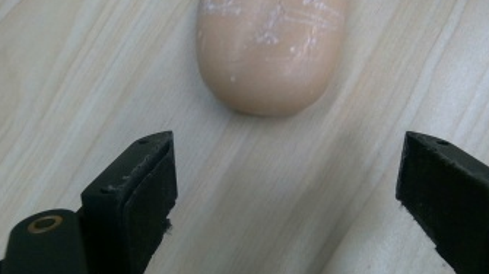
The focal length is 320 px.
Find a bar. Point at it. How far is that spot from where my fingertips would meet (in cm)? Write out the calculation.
Where the fingertips would meet: pixel (286, 152), depth ~ 11.4 cm
Bar: pixel (272, 31), depth ~ 11.3 cm
Forward = object depth - fingertip depth = 11.3 - 11.4 = -0.1 cm
Right of the fingertips ~ -0.5 cm
Down from the fingertips ~ -4.3 cm
Distance = sqrt(forward**2 + right**2 + down**2) = sqrt((-0.1)**2 + (-0.5)**2 + (-4.3)**2) = 4.3 cm
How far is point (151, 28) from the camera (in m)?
0.145
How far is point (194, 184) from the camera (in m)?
0.135
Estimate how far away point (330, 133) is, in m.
0.135
